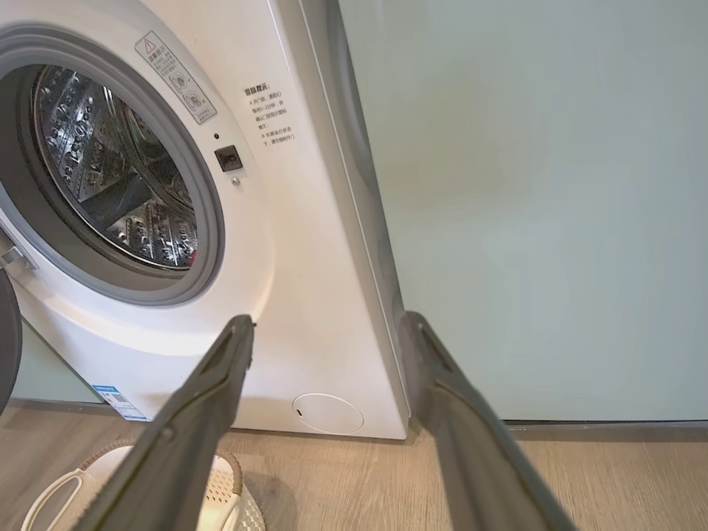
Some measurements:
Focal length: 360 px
Query: Camera distance of point (341,326)?
Result: 41.4 cm.
Query: Not the pixel distance, the real one: how far is point (356,328) from point (368,461)?
Result: 27.6 cm.
Query: Using depth, how far is point (641,432) from point (150,85)?
Result: 73.7 cm.
Query: distance camera point (356,328)
Result: 41.2 cm.
Query: Distance between point (7,101) and point (91,46) please
Result: 18.8 cm.
